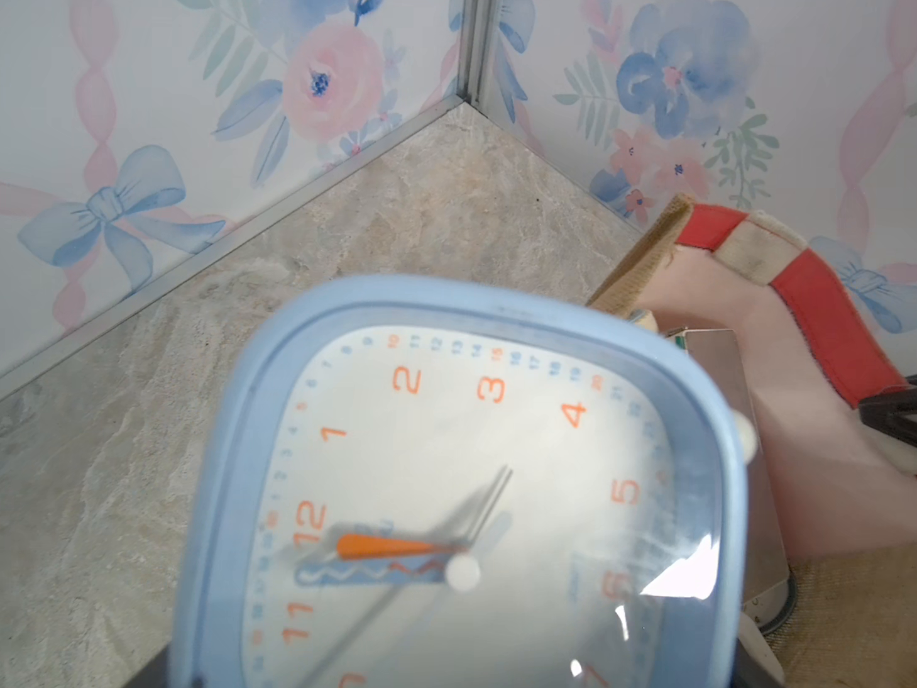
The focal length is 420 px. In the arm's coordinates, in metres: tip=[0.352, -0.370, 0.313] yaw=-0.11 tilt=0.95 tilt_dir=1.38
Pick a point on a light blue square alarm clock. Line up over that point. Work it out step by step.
Light blue square alarm clock: pixel (458, 509)
Where the gripper would land: (466, 609)
Gap right in the image ≈ -0.005 m
Gap up in the image ≈ 0.015 m
Image right, in the arm's axes = (cos(yaw), sin(yaw)) = (cos(-0.11), sin(-0.11)) = (0.994, -0.110)
Image up, in the arm's axes = (-sin(yaw), cos(yaw)) = (0.110, 0.994)
Move = gap right × image right + gap up × image up = -0.005 × (0.994, -0.110) + 0.015 × (0.110, 0.994) = (-0.003, 0.015) m
Target = tip + move = (0.352, -0.370) + (-0.003, 0.015) = (0.349, -0.355) m
Length of the move = √((-0.003)² + 0.015²) = 0.015 m
Lined up to begin with (within 0.02 m)? 0.015 < 0.02, so yes
